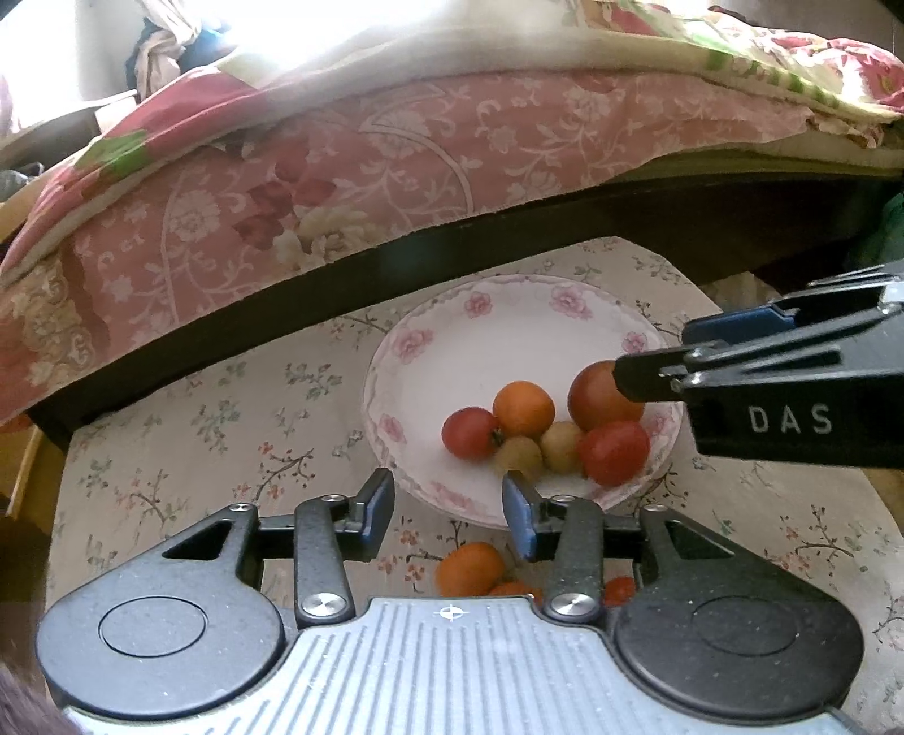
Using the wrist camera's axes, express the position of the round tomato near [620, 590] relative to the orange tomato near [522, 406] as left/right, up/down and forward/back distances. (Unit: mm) right 36 / down 78 / back 62
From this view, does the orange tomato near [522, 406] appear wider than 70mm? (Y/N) N.
